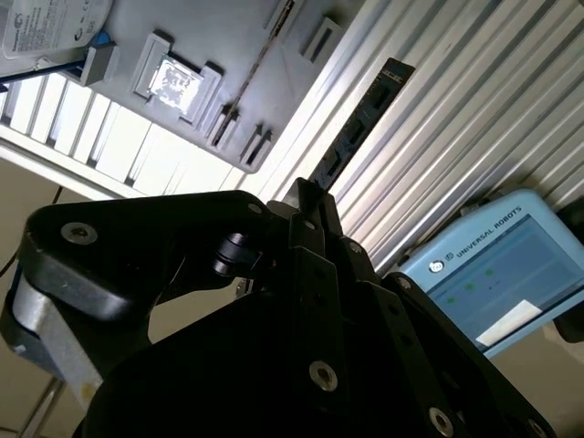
Question: Please check if the square silver processor chip's width goes beyond 7.1cm. (Y/N)
Answer: N

Question: I want to know how far the square silver processor chip is from the camera. I need it in centimeters.
Answer: 30.7cm

